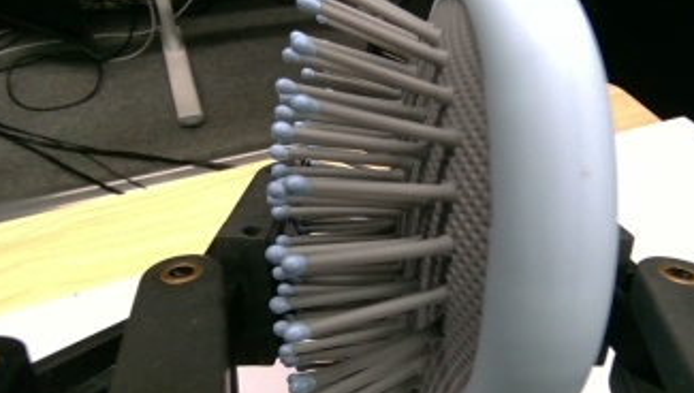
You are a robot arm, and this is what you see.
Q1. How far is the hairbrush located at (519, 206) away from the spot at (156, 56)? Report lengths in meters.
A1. approx 1.630 m

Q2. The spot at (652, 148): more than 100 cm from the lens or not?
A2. No.

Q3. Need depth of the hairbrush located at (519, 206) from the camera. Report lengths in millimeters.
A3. Close to 61 mm.

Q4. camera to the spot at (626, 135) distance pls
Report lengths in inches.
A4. It's roughly 17.6 in from the lens.

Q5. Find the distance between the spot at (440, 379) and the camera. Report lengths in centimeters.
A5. It's about 7.9 cm away.

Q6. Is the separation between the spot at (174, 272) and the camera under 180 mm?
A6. Yes.

